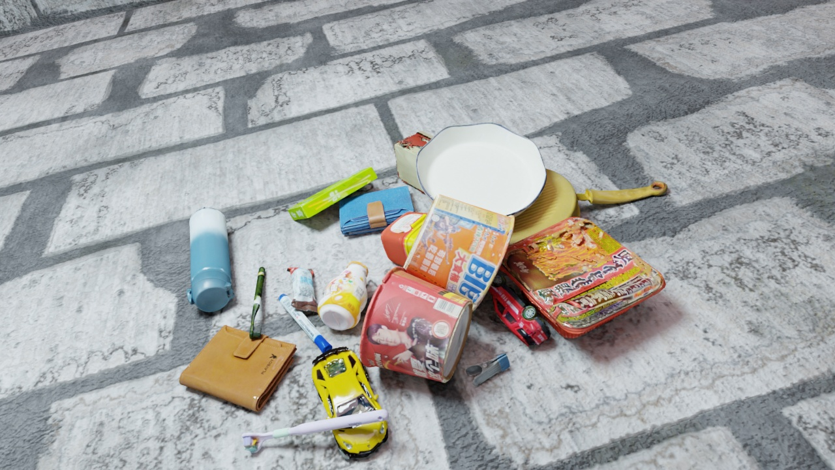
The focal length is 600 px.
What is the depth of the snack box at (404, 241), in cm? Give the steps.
Edge pixels: (418, 212), (394, 263)
True size ≈ 9.0 cm
Size in pixels = sqrt((418 - 394)^2 + (263 - 212)^2) = 56 px
Depth = focal length * true size / size in pixels = 600 * 9.0 / 56 = 96.4 cm
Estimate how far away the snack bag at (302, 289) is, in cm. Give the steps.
Edge pixels: (300, 267), (305, 312)
True size ≈ 7.0 cm
Size in pixels = sqrt((305 - 300)^2 + (312 - 267)^2) = 45 px
Depth = focal length * true size / size in pixels = 600 * 7.0 / 45 = 93.3 cm
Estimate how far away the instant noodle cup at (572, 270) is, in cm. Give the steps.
Edge pixels: (500, 269), (664, 287)
True size ≈ 22.7 cm
Size in pixels = sqrt((664 - 500)^2 + (287 - 269)^2) = 165 px
Depth = focal length * true size / size in pixels = 600 * 22.7 / 165 = 82.5 cm
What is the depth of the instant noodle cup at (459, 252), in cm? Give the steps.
Edge pixels: (479, 207), (441, 287)
True size ≈ 12.3 cm
Size in pixels = sqrt((479 - 441)^2 + (287 - 207)^2) = 89 px
Depth = focal length * true size / size in pixels = 600 * 12.3 / 89 = 82.9 cm
